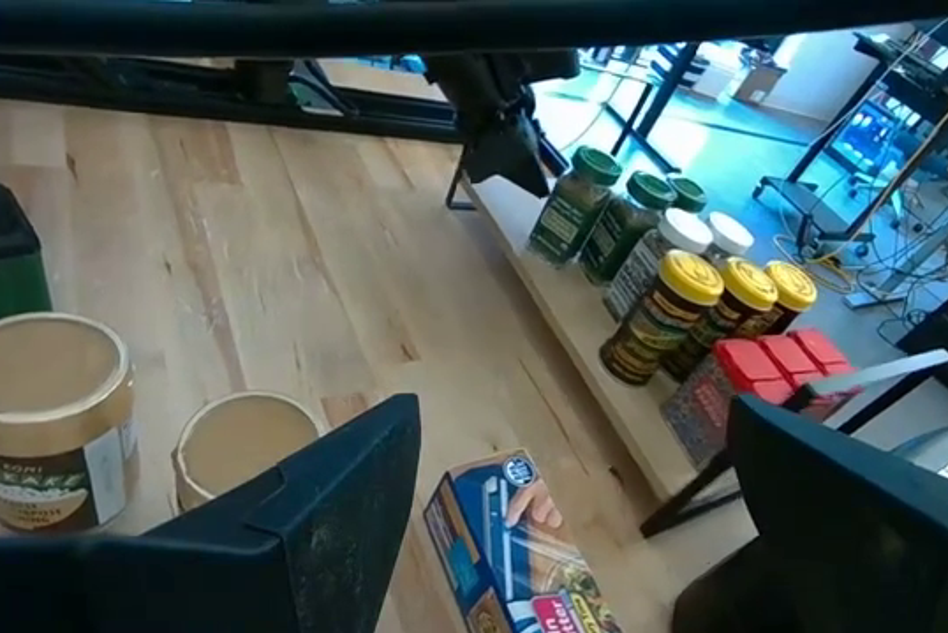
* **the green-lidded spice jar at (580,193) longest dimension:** 11.0 cm
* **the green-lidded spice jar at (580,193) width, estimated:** 4.8 cm
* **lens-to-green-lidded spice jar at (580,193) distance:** 50.3 cm
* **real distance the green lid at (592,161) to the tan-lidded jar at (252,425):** 35.8 cm
